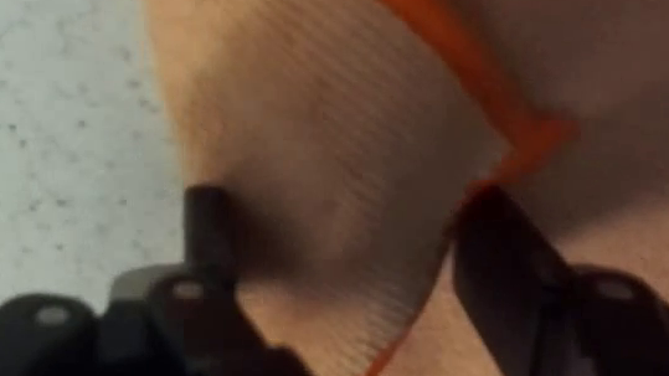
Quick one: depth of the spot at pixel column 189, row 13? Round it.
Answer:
14 cm
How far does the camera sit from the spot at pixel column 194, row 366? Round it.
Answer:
10 cm
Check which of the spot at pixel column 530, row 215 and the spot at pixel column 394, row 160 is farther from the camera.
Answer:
The spot at pixel column 530, row 215
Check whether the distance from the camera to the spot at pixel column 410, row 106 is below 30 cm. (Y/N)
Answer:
Y
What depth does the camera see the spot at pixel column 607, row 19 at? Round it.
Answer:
15 cm
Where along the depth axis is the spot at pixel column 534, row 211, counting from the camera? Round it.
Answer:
18 cm
